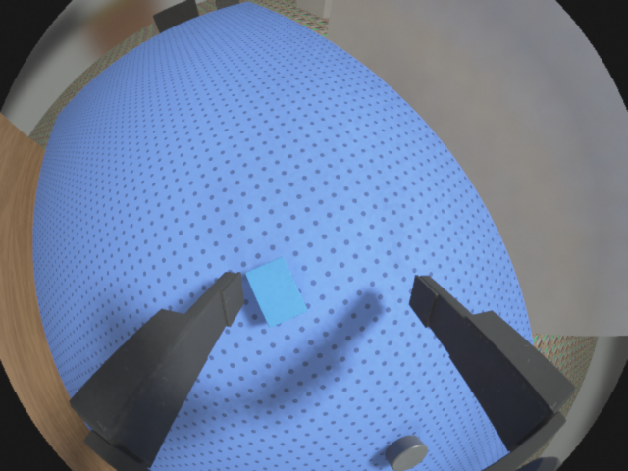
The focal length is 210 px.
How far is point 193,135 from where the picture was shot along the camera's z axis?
0.550ft

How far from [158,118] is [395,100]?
28.2 cm

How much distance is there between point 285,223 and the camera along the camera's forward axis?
155mm

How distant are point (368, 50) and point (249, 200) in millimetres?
638

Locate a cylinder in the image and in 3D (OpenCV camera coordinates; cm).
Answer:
(403, 449), at (7.8, 18.6, 10.0)

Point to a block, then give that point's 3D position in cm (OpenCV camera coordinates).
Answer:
(276, 291), at (-2.3, 3.5, 12.4)

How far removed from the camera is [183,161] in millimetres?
161

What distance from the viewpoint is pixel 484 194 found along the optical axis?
405mm

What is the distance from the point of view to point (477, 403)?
127 mm

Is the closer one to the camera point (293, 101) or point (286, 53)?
point (293, 101)

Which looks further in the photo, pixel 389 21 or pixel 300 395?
pixel 389 21

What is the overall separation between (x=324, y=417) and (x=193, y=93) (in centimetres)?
35.5

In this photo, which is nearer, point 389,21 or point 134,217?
point 134,217

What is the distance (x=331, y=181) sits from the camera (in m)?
0.166

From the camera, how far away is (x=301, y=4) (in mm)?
1278

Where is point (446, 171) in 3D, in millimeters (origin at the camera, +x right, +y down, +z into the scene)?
(139, -67, 182)

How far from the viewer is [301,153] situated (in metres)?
0.170

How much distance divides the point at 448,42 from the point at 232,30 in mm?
440

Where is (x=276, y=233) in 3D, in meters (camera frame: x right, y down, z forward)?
(-0.028, -0.002, 0.153)
